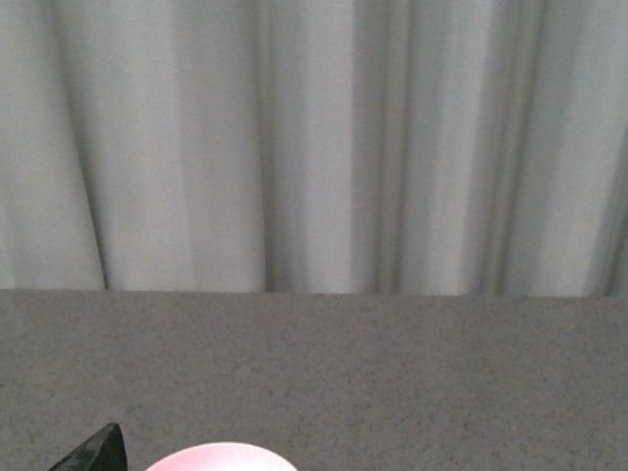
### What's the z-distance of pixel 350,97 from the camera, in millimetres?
Estimated at 616 millimetres.

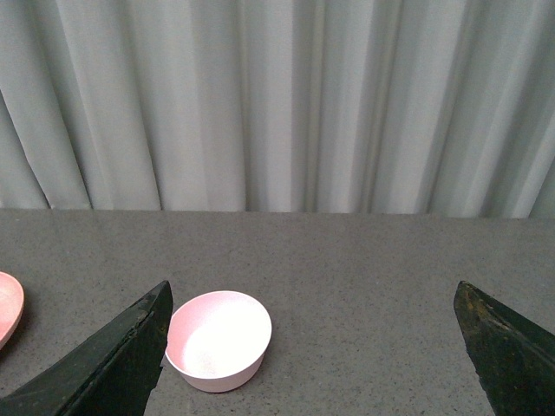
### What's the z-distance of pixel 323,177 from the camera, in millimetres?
Estimated at 707 millimetres.

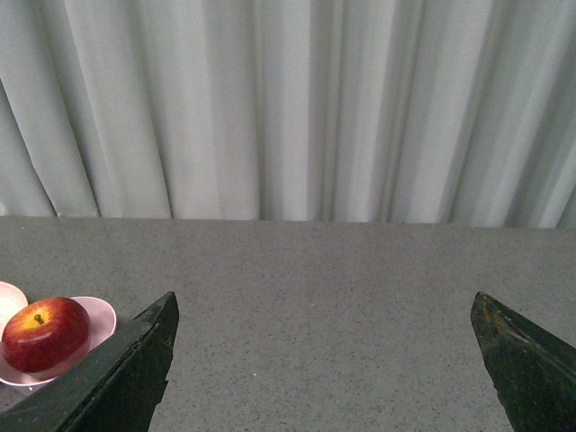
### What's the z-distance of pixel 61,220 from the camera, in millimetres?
Estimated at 694 millimetres.

